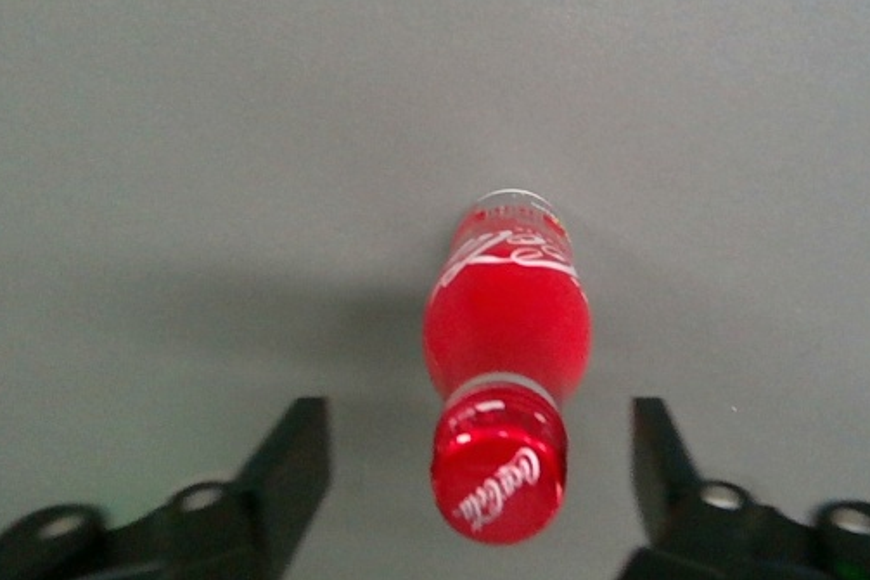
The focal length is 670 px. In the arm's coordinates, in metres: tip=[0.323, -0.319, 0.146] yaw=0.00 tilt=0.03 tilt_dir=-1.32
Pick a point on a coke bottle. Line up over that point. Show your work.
Coke bottle: pixel (507, 314)
Spot straight below the gripper: (471, 421)
Offset right in the picture: about 0.009 m
Offset up in the picture: about 0.017 m
Picture right, in the arm's axes = (cos(yaw), sin(yaw)) = (cos(0.00), sin(0.00)) = (1.000, 0.000)
Picture up, in the arm's axes = (-sin(yaw), cos(yaw)) = (0.000, 1.000)
Move = offset right * picture right + offset up * picture up = 0.009 * (1.000, 0.000) + 0.017 * (0.000, 1.000) = (0.009, 0.017) m
New position = tip + move = (0.323, -0.319) + (0.009, 0.017) = (0.332, -0.302) m
Distance to move = sqrt(0.009^2 + 0.017^2) = 0.019 m
Lined up before the move (within 0.02 m)? 0.019 < 0.02, so yes
